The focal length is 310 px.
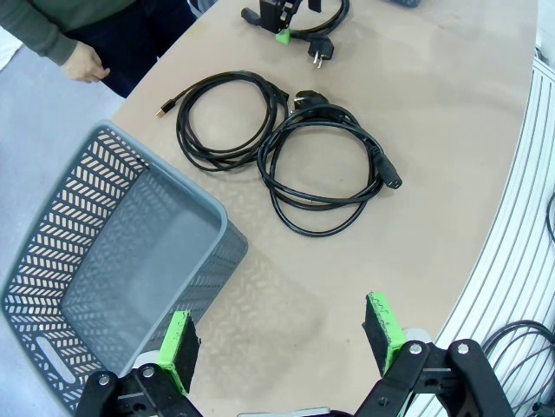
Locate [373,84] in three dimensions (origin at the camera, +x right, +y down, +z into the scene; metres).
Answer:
(0.140, -0.186, 0.418)

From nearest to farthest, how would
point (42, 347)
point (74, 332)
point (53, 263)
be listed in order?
point (42, 347)
point (53, 263)
point (74, 332)

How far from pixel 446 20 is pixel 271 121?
38.3 cm

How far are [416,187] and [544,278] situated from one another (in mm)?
261

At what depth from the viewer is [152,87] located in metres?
0.479

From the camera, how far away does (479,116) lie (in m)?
0.383

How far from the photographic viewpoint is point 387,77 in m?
0.418

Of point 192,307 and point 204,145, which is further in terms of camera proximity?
point 204,145

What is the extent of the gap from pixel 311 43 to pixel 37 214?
444 millimetres

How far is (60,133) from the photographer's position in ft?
4.995

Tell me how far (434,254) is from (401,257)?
0.043 metres

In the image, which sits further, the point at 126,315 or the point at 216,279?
the point at 126,315

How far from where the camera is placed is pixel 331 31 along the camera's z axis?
452 millimetres

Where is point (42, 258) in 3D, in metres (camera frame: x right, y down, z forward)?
(-0.323, 0.063, 0.343)

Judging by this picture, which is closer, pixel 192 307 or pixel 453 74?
pixel 192 307

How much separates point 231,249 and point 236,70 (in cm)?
29.3

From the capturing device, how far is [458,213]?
14.15 inches

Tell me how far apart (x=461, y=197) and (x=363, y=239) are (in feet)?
0.481

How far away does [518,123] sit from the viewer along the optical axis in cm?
37.1

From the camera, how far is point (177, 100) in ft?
1.495

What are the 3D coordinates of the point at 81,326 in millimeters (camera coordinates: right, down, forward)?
(-301, 174, 394)

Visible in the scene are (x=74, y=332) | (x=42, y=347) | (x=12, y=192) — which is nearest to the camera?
(x=42, y=347)

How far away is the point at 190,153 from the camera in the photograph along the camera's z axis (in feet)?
1.403
